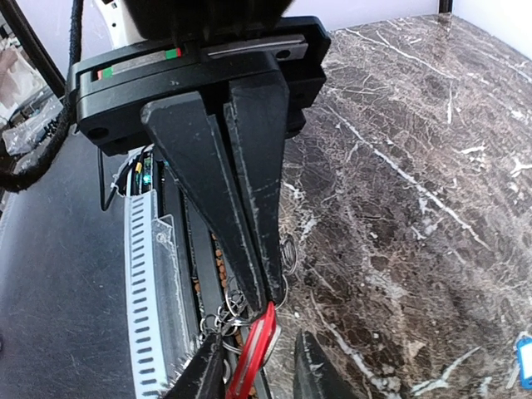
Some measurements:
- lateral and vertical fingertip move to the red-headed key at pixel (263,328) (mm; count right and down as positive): 1, -16
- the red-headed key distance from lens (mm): 82
